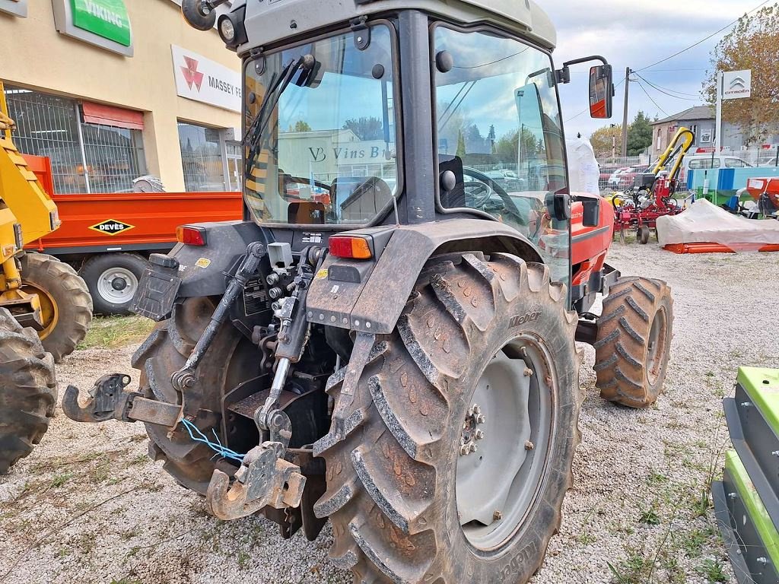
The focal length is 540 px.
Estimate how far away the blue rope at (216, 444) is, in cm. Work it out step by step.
Edges: (180, 423), (243, 461)
True size ~ 31.7 cm
Apparent size = sqrt((243 - 180)**2 + (461 - 423)**2) = 74 px
Depth = focal length * true size / apparent size = 540 * 31.7 / 74 = 231.3 cm
